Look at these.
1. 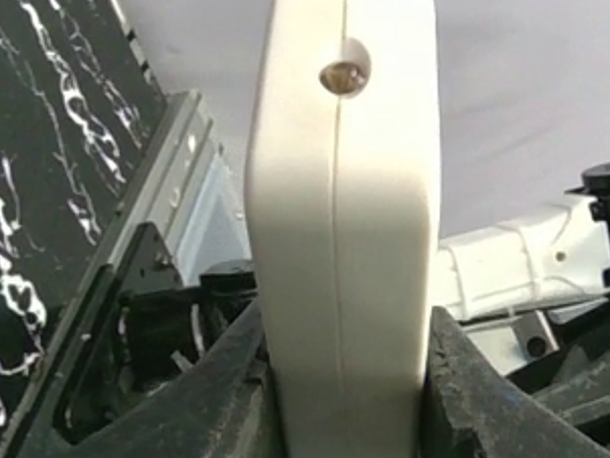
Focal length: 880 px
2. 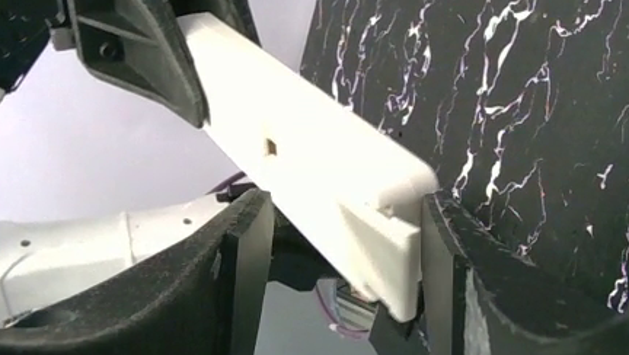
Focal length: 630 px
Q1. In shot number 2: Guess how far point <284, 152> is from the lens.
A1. around 0.180 meters

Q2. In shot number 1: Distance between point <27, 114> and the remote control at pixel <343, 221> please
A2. around 0.497 meters

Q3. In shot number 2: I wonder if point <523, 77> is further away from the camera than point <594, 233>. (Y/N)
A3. Y

